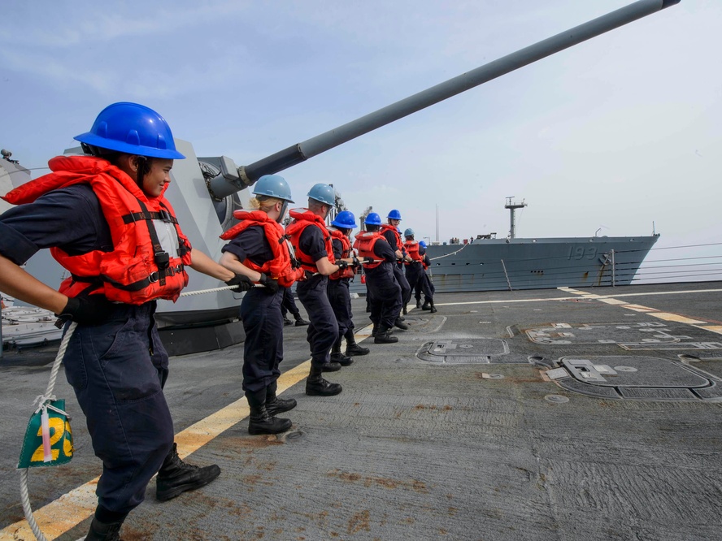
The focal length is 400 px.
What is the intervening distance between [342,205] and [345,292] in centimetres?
986

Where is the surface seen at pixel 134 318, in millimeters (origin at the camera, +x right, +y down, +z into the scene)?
(-816, 176, 1469)

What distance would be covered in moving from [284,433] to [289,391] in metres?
0.89

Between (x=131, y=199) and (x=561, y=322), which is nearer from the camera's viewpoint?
(x=131, y=199)

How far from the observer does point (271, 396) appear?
282cm

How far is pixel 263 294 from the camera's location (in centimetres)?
261

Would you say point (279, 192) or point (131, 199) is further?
point (279, 192)

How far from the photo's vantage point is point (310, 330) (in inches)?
137

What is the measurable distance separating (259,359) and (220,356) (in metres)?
2.76

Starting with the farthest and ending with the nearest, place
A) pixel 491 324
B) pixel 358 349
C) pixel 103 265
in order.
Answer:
pixel 491 324
pixel 358 349
pixel 103 265

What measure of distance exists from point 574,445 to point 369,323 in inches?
211

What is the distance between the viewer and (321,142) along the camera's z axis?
4863 millimetres

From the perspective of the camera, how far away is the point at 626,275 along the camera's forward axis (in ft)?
71.8

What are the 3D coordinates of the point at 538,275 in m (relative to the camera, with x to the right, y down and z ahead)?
(10.12, 0.31, 22.31)

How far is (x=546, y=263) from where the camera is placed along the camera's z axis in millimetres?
22062

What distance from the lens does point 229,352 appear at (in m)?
5.33

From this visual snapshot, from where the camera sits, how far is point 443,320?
6.81 metres

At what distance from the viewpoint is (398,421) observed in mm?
2539

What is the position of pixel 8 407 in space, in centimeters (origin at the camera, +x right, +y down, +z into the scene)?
(-295, 115, 345)

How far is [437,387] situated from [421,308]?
614cm

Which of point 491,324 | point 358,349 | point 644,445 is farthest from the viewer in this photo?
point 491,324

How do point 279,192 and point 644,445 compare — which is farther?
point 279,192

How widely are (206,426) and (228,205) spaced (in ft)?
12.5
